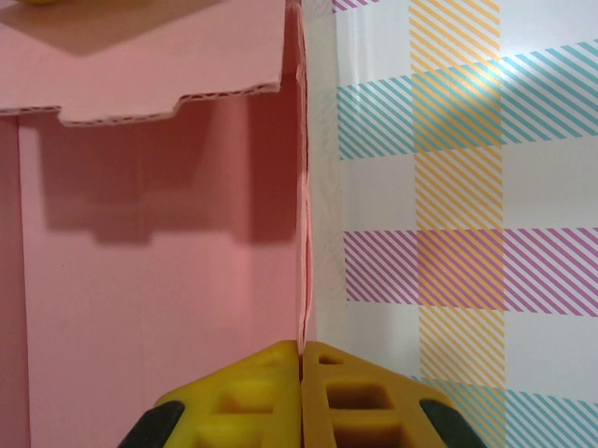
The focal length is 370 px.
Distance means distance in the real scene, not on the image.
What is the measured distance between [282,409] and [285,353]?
21 millimetres

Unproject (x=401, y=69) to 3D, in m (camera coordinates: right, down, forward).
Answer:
(0.118, -0.172, 0.403)

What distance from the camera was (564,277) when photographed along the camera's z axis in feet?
1.15

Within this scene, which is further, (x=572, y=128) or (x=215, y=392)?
(x=572, y=128)

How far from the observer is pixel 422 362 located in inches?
16.51

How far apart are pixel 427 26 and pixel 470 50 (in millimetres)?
53

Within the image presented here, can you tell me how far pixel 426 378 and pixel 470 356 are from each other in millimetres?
57

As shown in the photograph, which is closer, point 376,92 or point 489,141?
point 489,141

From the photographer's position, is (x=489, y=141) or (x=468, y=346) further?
(x=468, y=346)

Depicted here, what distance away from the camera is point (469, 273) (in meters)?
0.39

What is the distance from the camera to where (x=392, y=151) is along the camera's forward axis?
0.41 m

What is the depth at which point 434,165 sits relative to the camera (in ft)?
1.30

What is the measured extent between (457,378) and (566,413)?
10.0 cm

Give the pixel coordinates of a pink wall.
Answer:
(159,261)

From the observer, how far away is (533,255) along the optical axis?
362mm

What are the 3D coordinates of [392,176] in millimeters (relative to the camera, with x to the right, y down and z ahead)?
(112, -55, 417)

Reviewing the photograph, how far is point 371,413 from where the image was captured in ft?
0.20

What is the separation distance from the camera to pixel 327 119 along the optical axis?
15.24 inches
